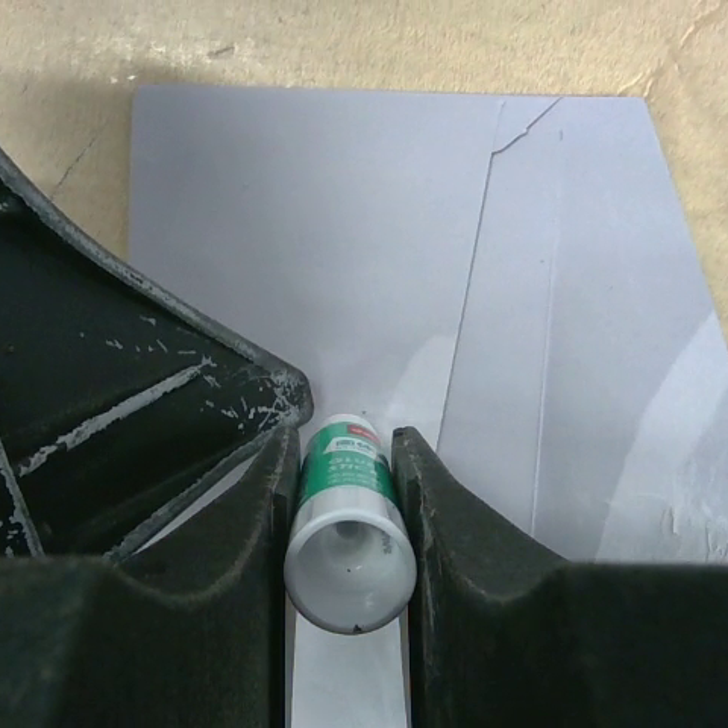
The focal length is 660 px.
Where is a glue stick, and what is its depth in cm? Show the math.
Position in the image: (351, 557)
Edge pixels: (293, 524), (402, 524)
Apparent size = 402 - 293 = 109 px
Actual size ~ 1.7 cm
Depth = focal length * actual size / apparent size = 660 * 1.7 / 109 = 10.3 cm
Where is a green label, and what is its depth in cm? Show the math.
Position in the image: (342, 461)
Edge pixels: (305, 463), (385, 463)
Apparent size = 385 - 305 = 80 px
Actual size ~ 1.6 cm
Depth = focal length * actual size / apparent size = 660 * 1.6 / 80 = 13.2 cm
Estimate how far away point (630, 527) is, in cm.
16.9
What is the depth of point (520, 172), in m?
0.165
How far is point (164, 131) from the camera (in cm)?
17.2
